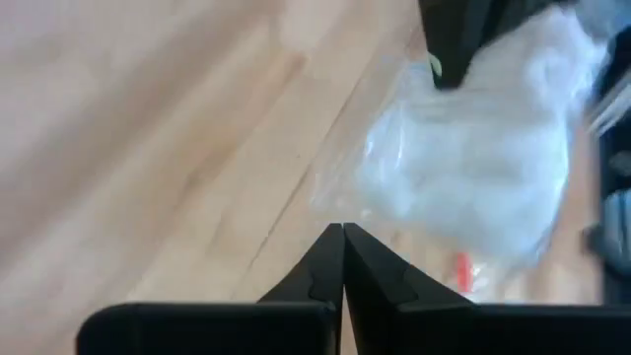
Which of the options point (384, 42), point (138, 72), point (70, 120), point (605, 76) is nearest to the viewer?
point (70, 120)

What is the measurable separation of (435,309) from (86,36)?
233mm

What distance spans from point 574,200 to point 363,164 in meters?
0.232

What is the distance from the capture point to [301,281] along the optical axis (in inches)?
2.55

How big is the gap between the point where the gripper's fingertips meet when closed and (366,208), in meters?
0.107

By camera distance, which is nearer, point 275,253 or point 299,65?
point 275,253

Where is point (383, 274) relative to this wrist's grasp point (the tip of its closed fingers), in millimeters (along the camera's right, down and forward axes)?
(4, 1, -41)

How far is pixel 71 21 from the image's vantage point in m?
0.187

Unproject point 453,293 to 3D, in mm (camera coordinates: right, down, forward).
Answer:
(26, 22, 61)

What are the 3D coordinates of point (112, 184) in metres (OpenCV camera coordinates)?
(-0.106, 0.002, 0.164)

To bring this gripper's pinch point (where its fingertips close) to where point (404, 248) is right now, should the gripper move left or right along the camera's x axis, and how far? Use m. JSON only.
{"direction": "right", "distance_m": 0.048}

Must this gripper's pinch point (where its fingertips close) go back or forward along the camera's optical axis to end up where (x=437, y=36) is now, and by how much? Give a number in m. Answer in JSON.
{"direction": "forward", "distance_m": 0.021}

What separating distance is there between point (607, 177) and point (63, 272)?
475mm

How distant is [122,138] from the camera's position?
0.569 ft

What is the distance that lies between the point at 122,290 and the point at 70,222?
4.1cm

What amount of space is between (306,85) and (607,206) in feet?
1.078

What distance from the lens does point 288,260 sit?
0.598 ft

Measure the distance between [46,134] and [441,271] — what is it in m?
0.246

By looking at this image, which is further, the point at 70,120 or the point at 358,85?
the point at 358,85

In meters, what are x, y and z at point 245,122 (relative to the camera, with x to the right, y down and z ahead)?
(-0.046, -0.037, 0.204)

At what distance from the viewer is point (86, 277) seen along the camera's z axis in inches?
5.74

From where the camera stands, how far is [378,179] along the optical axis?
0.225 meters

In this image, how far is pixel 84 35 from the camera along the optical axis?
187 millimetres

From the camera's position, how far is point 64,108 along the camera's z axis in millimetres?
168

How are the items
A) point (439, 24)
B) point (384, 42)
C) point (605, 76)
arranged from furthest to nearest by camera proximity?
point (605, 76) → point (384, 42) → point (439, 24)

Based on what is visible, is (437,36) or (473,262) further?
(473,262)

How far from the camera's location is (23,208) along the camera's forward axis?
0.147 m
